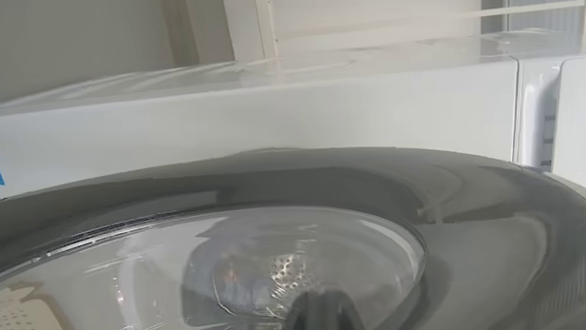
- Depth reading at the washing machine at (297, 108)?
- 42.8 centimeters.
- How distant is the spot at (352, 98) from the washing machine at (297, 108)?
- 5.1 centimeters.
- So how far away from us is the spot at (463, 102) in this picture?
- 38.2 centimeters.
- So is the spot at (352, 98) further from the camera than 90 centimeters, would you say?
- Nope.
- please estimate depth for the spot at (126, 141)
- 50.1 centimeters.
- Work out how far the spot at (46, 158) is from the camera's viewpoint.
- 53.7 centimeters.
